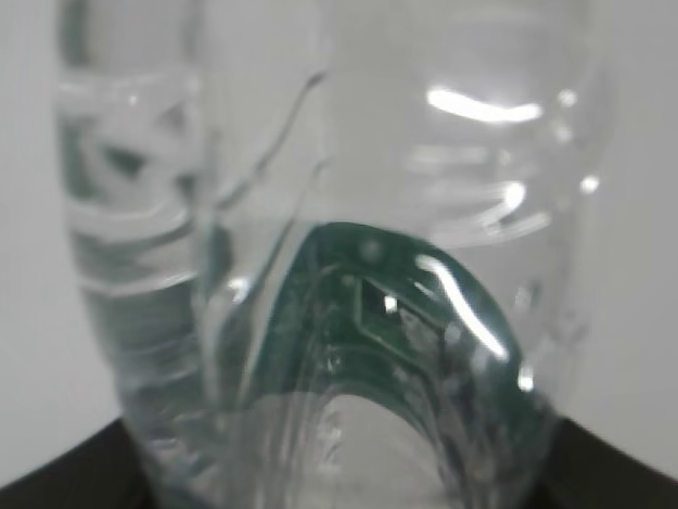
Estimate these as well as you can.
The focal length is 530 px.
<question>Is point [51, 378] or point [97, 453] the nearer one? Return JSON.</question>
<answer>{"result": "point [97, 453]"}</answer>
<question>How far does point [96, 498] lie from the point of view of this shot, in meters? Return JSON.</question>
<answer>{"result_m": 0.062}</answer>
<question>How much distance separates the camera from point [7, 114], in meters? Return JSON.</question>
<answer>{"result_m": 0.290}</answer>
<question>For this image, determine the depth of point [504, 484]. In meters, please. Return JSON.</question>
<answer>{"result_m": 0.078}</answer>
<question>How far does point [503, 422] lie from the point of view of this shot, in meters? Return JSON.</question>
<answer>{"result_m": 0.080}</answer>
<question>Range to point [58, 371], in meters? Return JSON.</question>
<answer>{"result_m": 0.351}</answer>
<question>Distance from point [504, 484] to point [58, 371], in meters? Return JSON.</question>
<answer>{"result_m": 0.344}</answer>
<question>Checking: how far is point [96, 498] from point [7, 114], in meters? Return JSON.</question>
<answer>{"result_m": 0.294}</answer>
